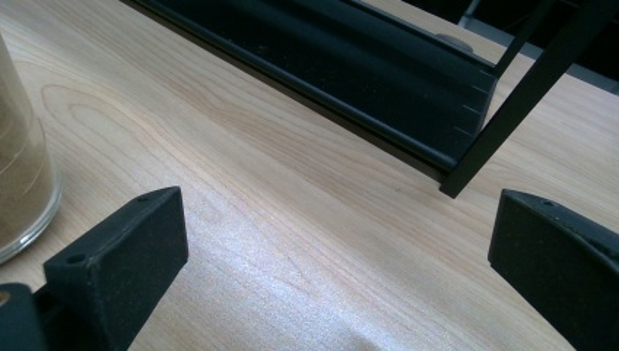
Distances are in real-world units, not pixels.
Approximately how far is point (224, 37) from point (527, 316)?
1.056 ft

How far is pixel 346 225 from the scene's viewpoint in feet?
0.660

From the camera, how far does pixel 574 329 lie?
7.1cm

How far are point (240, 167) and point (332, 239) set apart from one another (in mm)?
77

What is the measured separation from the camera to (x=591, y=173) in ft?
1.031

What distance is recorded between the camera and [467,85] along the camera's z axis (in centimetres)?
35.6

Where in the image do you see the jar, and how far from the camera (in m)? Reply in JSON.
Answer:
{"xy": [21, 174], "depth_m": 0.130}

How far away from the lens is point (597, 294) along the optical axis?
65 mm

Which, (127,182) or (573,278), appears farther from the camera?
(127,182)

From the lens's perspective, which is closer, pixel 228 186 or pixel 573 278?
pixel 573 278

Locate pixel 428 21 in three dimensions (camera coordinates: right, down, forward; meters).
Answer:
(0.209, -0.269, 0.553)

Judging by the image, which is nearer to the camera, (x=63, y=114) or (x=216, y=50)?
(x=63, y=114)

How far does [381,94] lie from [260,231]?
18.2 cm

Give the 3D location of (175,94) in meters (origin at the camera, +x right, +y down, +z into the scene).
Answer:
(-0.104, -0.063, 0.248)

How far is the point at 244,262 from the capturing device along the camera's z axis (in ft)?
0.553

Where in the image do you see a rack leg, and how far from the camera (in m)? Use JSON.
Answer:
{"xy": [504, 117], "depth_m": 0.193}

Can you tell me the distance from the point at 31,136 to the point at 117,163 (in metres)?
0.061

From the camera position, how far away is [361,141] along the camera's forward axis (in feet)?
0.866

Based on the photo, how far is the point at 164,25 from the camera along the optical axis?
31.6cm
